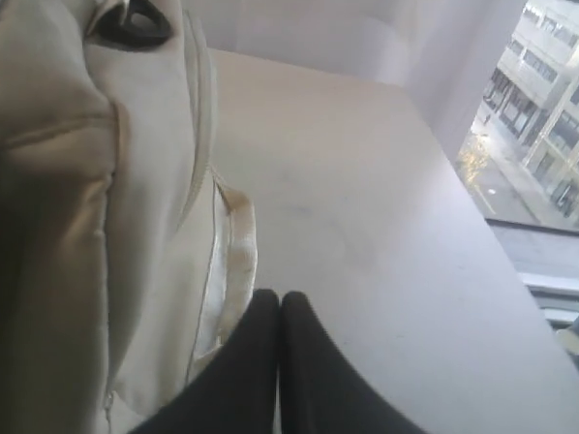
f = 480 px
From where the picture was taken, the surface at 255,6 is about 0.708 meters away.
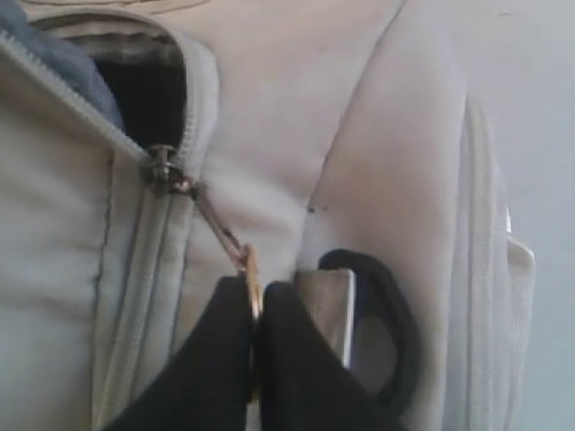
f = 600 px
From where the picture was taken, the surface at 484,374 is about 0.162 meters away.
